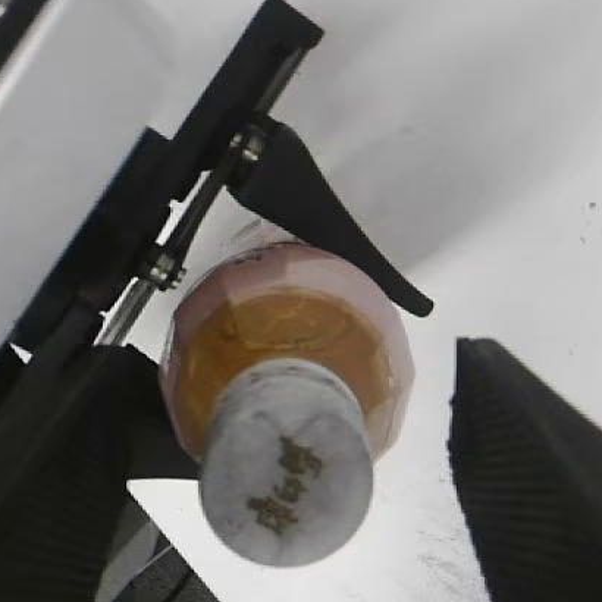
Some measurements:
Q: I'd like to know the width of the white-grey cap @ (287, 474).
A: Somewhere near 27 mm.
